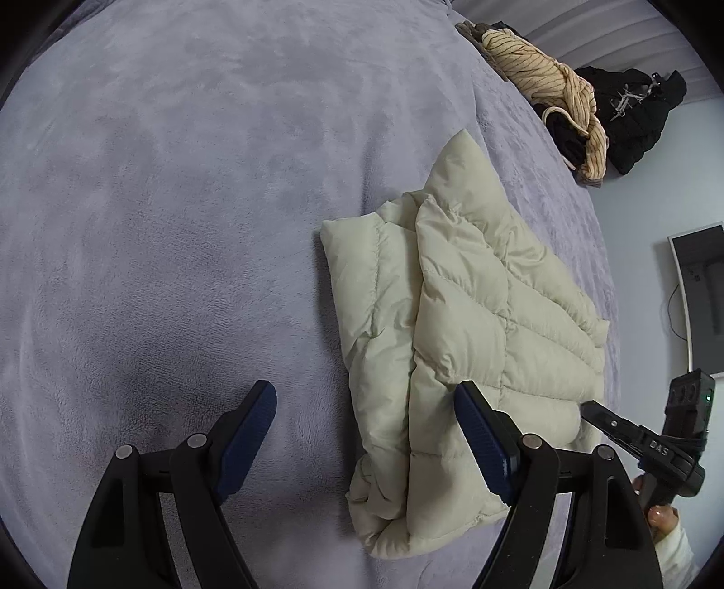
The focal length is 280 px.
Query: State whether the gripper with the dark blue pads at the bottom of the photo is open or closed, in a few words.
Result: It is open
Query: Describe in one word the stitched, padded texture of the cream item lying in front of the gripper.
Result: Quilted
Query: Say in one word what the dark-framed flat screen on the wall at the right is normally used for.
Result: Viewing
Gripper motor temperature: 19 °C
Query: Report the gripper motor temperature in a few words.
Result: 19 °C
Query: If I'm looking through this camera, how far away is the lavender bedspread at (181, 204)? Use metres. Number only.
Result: 0.119
